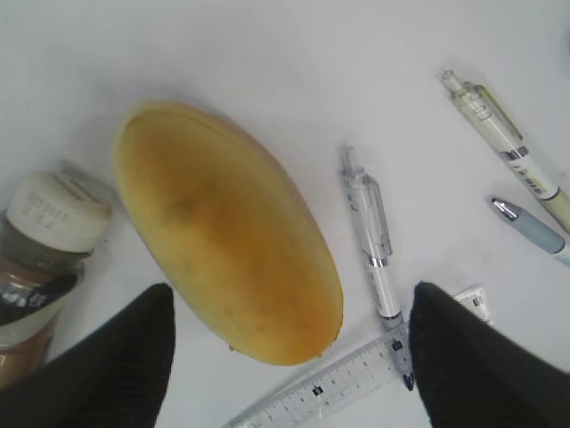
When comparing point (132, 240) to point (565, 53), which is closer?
point (132, 240)

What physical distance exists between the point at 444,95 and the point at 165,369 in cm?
17.8

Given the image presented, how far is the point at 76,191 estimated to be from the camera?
0.518 ft

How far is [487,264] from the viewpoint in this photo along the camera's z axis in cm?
25.2

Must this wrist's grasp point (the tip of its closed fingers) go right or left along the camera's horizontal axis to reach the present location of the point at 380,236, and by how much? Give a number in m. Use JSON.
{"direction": "right", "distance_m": 0.045}

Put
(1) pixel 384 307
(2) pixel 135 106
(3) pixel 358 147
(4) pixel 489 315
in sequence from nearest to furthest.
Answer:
1. (2) pixel 135 106
2. (3) pixel 358 147
3. (1) pixel 384 307
4. (4) pixel 489 315

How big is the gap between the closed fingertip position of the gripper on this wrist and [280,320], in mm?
39

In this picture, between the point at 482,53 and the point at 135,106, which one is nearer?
the point at 135,106

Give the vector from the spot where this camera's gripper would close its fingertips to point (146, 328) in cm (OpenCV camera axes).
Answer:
(-3.3, -0.3, -2.3)

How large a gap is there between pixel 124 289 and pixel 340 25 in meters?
0.154

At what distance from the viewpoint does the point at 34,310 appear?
0.153 meters

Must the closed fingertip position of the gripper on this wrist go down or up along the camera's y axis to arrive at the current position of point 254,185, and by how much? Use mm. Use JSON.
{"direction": "up", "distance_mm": 36}

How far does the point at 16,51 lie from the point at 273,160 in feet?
0.355

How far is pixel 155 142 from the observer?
0.135 m

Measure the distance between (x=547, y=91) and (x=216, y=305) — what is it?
0.663ft

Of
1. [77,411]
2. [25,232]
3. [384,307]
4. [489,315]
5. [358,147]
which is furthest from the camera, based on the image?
[489,315]

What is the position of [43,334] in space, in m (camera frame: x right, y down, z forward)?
(-0.089, 0.050, 0.161)

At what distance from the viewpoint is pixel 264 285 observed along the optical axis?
0.494 ft

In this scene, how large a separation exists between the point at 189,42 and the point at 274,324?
0.117 metres

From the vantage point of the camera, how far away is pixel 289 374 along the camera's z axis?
9.38 inches

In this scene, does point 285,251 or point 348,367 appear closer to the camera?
point 285,251

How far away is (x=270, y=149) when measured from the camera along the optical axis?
201mm

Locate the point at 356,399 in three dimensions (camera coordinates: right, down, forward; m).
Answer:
(0.040, 0.114, 0.251)

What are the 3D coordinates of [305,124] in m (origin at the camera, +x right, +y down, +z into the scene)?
(0.009, -0.035, 0.202)

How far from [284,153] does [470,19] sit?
10.9 centimetres

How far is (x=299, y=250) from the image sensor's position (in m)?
0.155

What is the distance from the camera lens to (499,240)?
0.250 m
